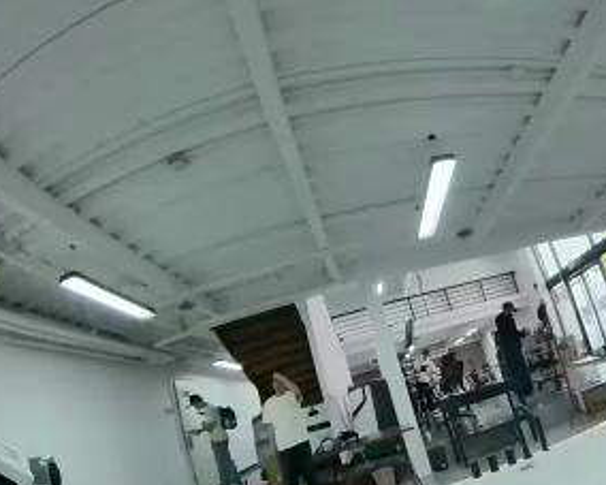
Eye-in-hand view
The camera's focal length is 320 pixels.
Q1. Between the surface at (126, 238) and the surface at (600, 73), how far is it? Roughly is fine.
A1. 411 cm

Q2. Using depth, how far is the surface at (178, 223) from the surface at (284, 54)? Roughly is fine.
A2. 172 cm

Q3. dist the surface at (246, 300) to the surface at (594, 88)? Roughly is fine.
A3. 452 cm

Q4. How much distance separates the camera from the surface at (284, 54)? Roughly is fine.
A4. 184 cm

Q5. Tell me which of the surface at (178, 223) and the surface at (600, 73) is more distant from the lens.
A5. the surface at (178, 223)

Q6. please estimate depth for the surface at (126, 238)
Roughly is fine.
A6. 301 cm

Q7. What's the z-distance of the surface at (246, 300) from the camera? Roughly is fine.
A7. 455 cm

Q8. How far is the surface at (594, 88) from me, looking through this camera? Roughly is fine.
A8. 192 cm

